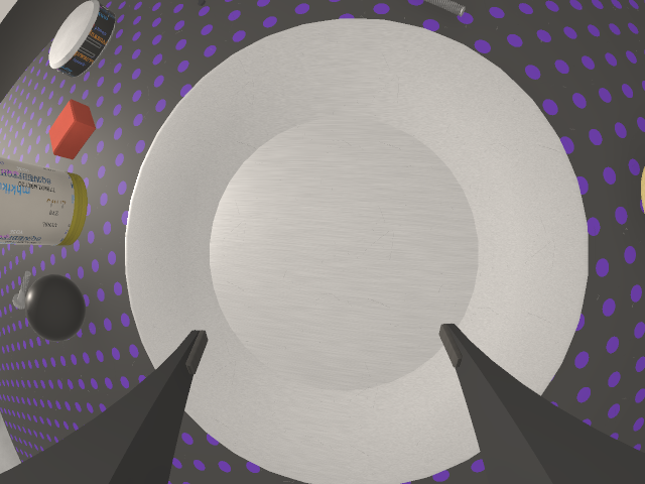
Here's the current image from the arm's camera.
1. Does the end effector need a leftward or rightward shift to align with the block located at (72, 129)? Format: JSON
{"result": "left"}
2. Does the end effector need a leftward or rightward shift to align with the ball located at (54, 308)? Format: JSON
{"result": "left"}
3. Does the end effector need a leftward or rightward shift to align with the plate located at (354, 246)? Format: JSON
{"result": "right"}
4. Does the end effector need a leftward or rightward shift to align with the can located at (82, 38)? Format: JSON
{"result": "left"}
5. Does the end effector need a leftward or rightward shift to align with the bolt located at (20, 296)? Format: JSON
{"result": "left"}
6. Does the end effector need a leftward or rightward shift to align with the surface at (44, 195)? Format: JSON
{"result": "left"}
